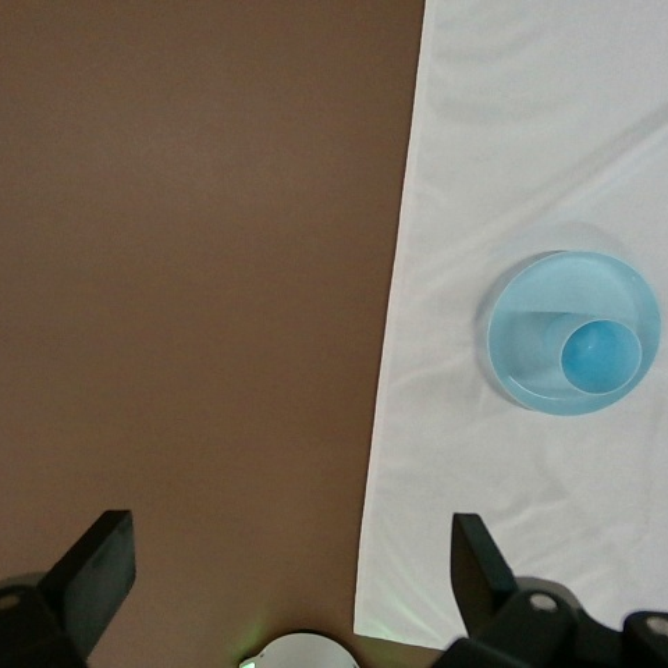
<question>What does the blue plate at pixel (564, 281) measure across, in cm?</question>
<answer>Close to 18.8 cm.</answer>
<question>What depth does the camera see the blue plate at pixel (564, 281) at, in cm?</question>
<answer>I'd estimate 58.5 cm.</answer>
